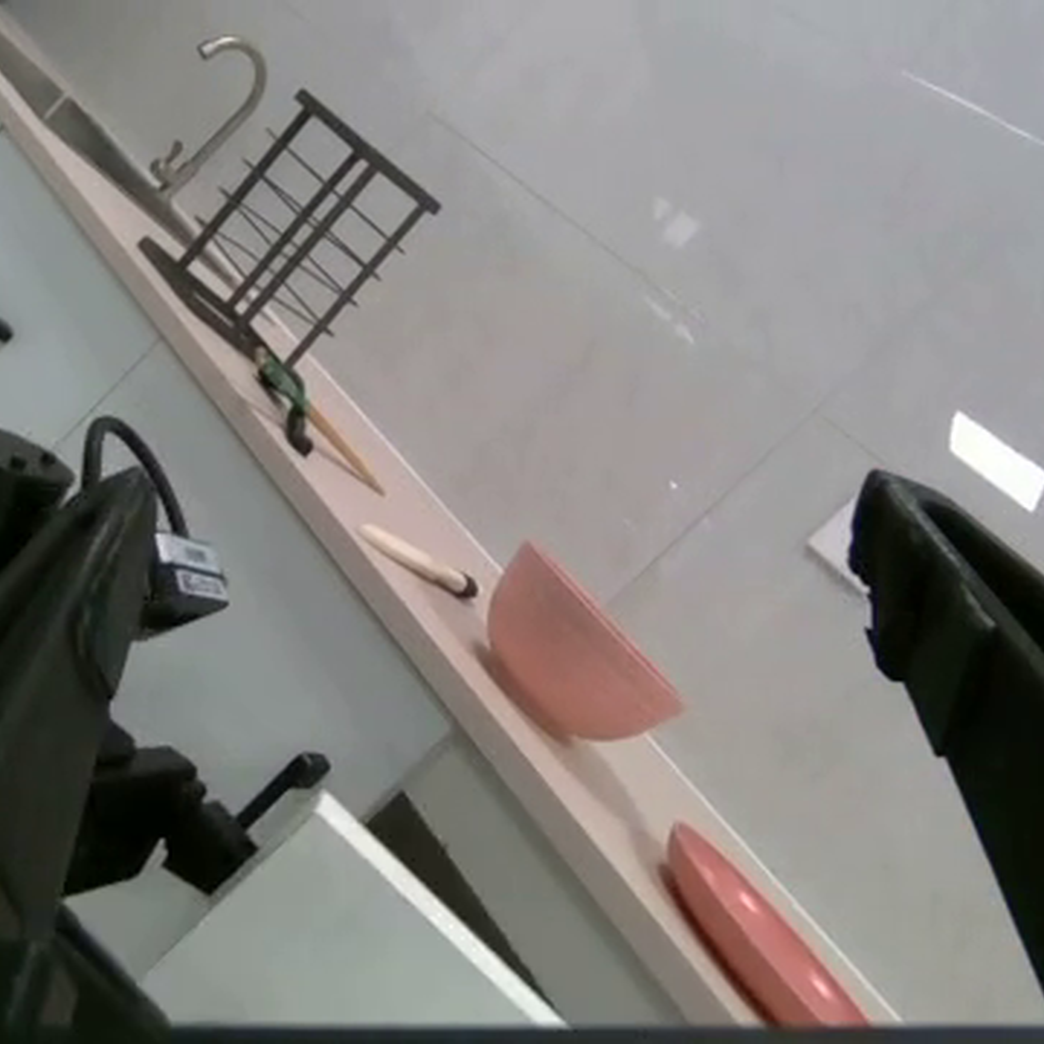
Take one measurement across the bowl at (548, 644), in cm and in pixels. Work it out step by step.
Real size ≈ 13.3 cm
Endpoints: (493, 589), (638, 734)
Apparent size = √((638 - 493)² + (734 - 589)²) = 205 px
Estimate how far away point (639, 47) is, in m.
1.40
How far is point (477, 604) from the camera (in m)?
0.73
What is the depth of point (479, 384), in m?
1.34
